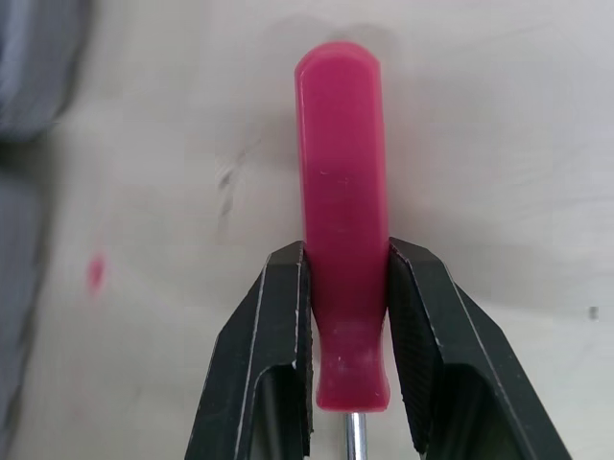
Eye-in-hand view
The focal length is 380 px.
How far does the camera sit from the pink-handled steel screwdriver at (340, 172)?
1: 9 cm
2: 4 cm

1

From the point at (130, 36), how far is the pink-handled steel screwdriver at (340, 172)?
1: 4 cm
2: 1 cm
3: 8 cm
4: 2 cm

3

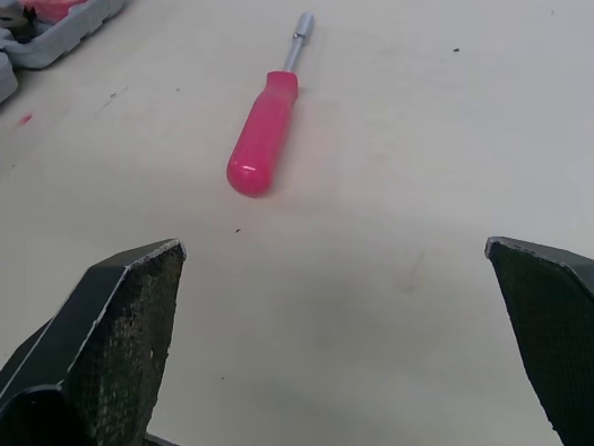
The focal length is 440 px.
How far does the camera sit from the point at (206, 196)?
1: 20 cm
2: 2 cm
3: 10 cm
4: 5 cm

1

From the screwdriver at (265, 145), how far is the point at (106, 263)?
1: 14 cm
2: 21 cm
3: 44 cm
4: 30 cm

1

